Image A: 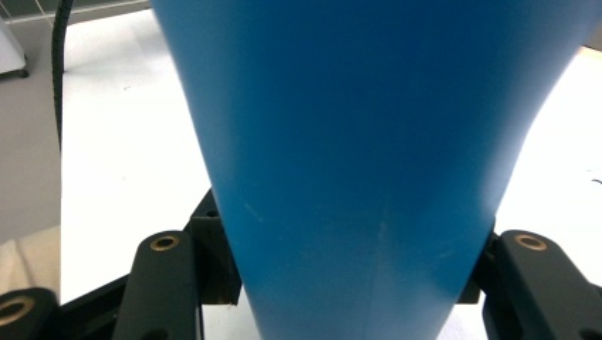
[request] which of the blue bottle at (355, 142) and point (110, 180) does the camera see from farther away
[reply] Given the blue bottle at (355, 142) and point (110, 180), the farther one from the lens is point (110, 180).
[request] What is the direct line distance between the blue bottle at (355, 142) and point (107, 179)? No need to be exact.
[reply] The actual distance between the blue bottle at (355, 142) and point (107, 179) is close to 0.24 m.
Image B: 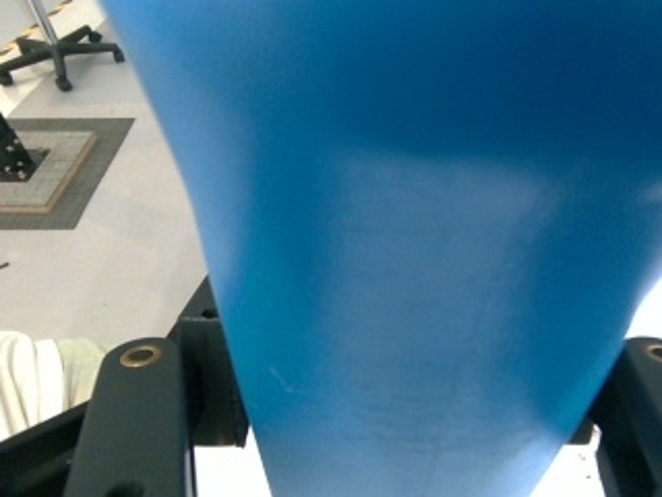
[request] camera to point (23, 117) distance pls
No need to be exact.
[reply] The scene depth at point (23, 117) is 1.90 m.
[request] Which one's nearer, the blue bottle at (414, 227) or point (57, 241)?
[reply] Comparing how far the blue bottle at (414, 227) and point (57, 241) are from the camera, the nearer is the blue bottle at (414, 227).
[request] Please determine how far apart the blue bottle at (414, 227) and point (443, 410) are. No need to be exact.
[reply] Measured point to point, the blue bottle at (414, 227) and point (443, 410) are 0.03 m apart.
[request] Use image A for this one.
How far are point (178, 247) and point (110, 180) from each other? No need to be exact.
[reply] The estimated distance from point (110, 180) to point (178, 247) is 0.19 m.
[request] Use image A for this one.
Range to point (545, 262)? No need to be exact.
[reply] From where the picture was taken, point (545, 262) is about 0.06 m away.
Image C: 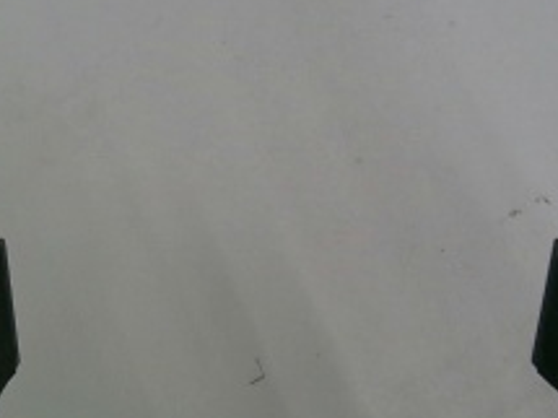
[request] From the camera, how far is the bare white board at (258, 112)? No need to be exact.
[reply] The camera sees the bare white board at (258, 112) at a depth of 0.21 m.
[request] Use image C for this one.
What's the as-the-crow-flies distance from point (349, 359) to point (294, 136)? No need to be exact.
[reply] From point (349, 359) to point (294, 136) it is 0.08 m.
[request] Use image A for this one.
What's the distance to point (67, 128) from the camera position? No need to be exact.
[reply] The distance from the camera to point (67, 128) is 0.28 m.
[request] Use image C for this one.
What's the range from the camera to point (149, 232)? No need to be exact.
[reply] Along the camera's viewing axis, point (149, 232) is 0.20 m out.
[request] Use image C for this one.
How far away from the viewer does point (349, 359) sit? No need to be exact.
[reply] The distance from the camera to point (349, 359) is 0.19 m.
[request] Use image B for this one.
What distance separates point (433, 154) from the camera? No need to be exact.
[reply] The z-distance from the camera to point (433, 154) is 0.04 m.
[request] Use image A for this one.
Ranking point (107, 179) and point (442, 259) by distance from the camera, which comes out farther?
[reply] From the camera's viewpoint, the farther of point (107, 179) and point (442, 259) is point (107, 179).
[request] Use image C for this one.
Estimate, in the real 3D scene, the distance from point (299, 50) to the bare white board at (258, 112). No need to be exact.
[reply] In the real scene, point (299, 50) and the bare white board at (258, 112) are separated by 0.03 m, point to point.
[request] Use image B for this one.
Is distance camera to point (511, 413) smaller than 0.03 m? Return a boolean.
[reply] False
